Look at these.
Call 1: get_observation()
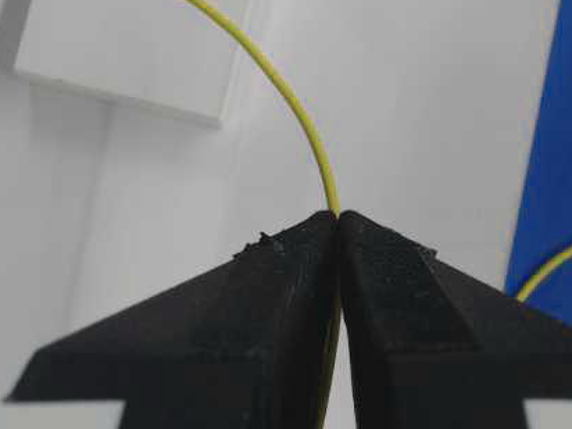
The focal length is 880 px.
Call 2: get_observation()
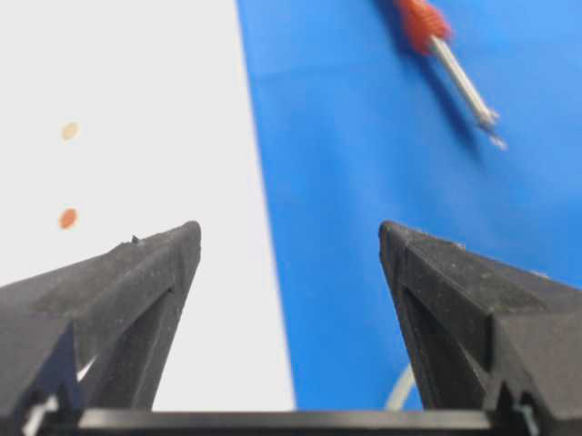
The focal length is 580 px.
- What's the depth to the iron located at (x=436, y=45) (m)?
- 0.382 metres
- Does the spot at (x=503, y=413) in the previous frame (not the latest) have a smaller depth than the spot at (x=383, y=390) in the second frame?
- yes
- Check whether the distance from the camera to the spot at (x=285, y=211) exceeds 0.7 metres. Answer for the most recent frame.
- no
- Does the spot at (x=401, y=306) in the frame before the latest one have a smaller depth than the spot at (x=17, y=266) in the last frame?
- yes
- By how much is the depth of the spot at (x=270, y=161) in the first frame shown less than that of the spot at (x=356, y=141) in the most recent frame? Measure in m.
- 0.123 metres
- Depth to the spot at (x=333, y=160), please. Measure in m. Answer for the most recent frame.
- 0.368 metres
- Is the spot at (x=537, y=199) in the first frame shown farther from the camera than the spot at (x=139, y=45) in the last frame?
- no
